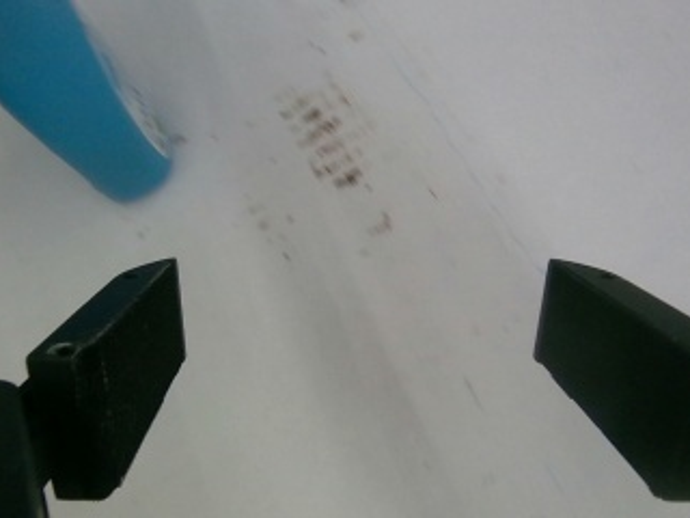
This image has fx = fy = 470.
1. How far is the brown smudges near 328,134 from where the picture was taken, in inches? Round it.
11 inches.
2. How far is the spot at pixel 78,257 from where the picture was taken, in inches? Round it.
10 inches.
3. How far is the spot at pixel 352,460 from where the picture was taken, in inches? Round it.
9 inches.
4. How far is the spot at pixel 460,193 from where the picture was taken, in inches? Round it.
10 inches.
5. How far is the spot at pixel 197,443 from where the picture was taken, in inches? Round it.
9 inches.
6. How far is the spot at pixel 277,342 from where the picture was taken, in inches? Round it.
10 inches.
